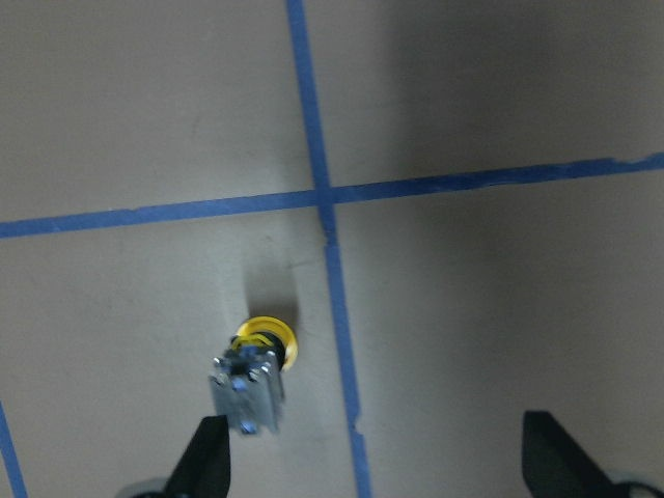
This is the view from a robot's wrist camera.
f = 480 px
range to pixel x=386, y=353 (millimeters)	314
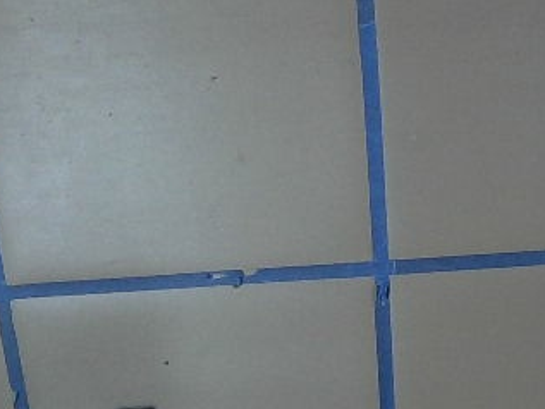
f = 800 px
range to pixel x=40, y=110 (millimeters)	495
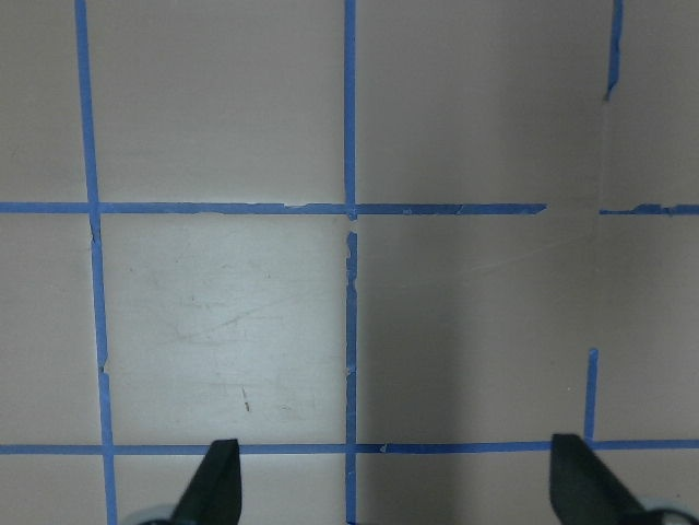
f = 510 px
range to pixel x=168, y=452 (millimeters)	504
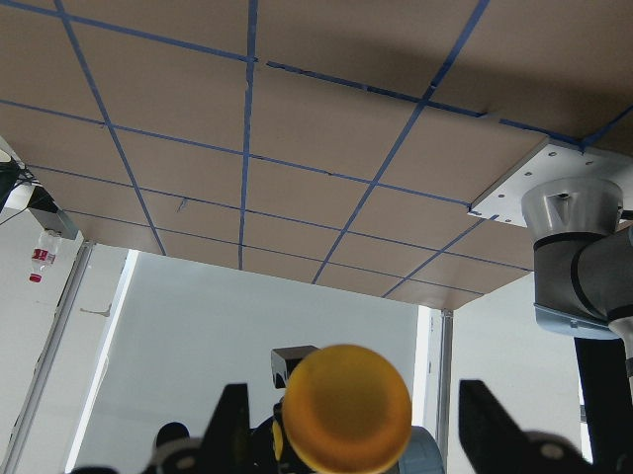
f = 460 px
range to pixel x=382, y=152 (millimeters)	752
